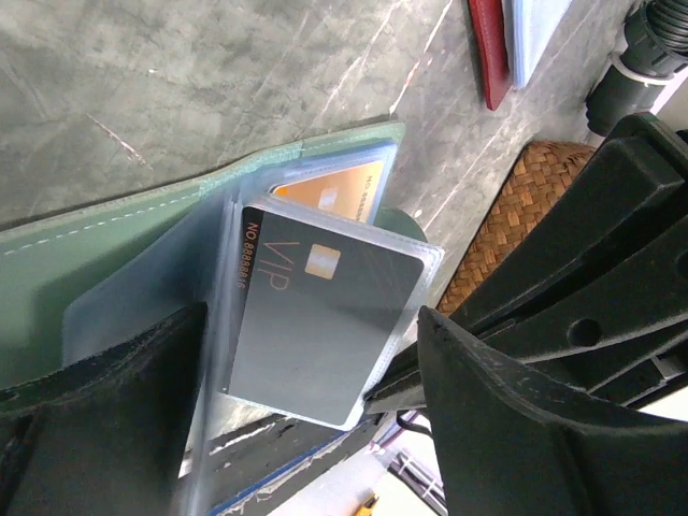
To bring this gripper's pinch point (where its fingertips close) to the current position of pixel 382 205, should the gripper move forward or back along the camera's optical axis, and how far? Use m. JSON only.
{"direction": "forward", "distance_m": 0.062}

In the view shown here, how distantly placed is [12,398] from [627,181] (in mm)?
151

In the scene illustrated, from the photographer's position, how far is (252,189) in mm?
135

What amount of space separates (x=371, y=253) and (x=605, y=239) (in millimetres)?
69

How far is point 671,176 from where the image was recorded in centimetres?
12.6

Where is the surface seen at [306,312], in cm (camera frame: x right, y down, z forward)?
(-1.2, 1.7, 14.8)

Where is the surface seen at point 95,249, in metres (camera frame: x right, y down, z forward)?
(-0.061, -0.002, 0.111)

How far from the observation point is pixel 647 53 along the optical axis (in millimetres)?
393

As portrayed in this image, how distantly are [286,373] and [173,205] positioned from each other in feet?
0.242

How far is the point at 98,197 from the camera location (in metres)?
0.105

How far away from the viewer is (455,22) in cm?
18.5

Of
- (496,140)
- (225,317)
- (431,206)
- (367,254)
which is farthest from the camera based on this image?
(496,140)

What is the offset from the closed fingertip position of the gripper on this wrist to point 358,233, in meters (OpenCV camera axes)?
(0.014, -0.025, -0.017)

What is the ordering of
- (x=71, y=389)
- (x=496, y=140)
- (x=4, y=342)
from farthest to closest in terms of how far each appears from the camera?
(x=496, y=140) → (x=4, y=342) → (x=71, y=389)

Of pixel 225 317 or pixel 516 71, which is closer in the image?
pixel 225 317

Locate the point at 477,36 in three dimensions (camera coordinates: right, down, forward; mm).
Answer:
(57, -94, 198)

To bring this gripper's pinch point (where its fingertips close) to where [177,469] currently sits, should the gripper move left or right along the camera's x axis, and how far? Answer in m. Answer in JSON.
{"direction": "left", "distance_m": 0.033}

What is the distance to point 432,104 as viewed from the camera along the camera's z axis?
20.8 cm

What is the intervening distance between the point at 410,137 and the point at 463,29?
48 mm

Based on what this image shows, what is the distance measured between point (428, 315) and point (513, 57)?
15.0 cm

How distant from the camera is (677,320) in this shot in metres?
0.123

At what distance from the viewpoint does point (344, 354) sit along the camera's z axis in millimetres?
156

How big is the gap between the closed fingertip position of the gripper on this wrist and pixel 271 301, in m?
0.014

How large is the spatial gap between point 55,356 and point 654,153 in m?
0.172

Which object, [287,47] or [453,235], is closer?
[287,47]

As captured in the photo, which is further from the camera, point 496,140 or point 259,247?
point 496,140

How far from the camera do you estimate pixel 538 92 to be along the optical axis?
320 mm
